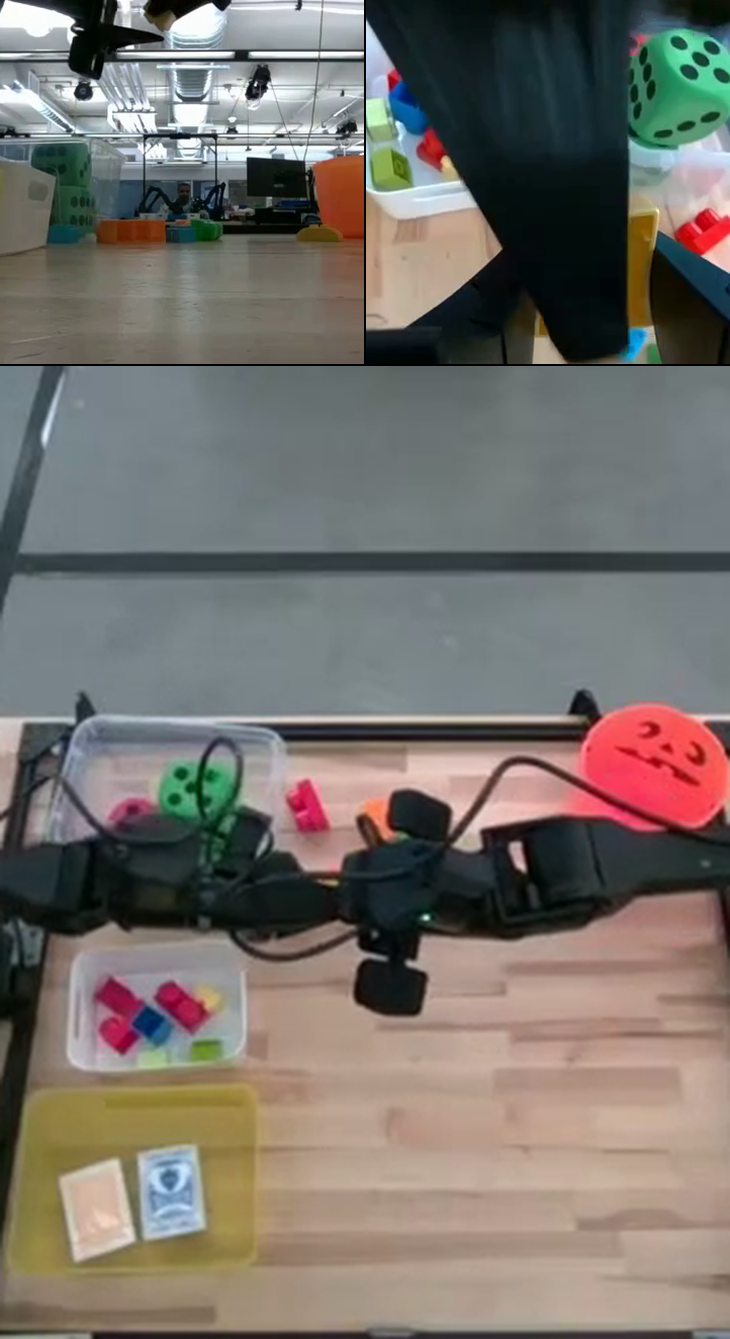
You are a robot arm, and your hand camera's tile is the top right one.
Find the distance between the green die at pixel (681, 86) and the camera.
Roughly 309 mm from the viewpoint.

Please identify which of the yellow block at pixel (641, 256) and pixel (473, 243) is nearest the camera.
The yellow block at pixel (641, 256) is closer to the camera.

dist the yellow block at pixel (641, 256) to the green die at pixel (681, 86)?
That's roughly 253 mm.

